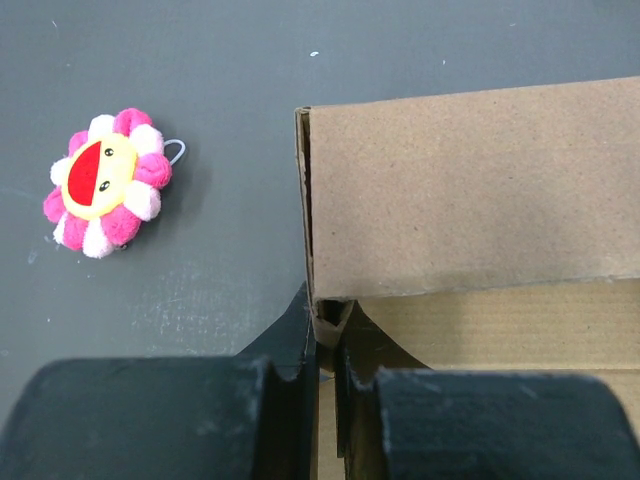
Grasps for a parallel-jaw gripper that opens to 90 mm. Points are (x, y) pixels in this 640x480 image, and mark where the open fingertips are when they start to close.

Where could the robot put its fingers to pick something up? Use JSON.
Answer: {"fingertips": [[61, 268], [169, 105]]}

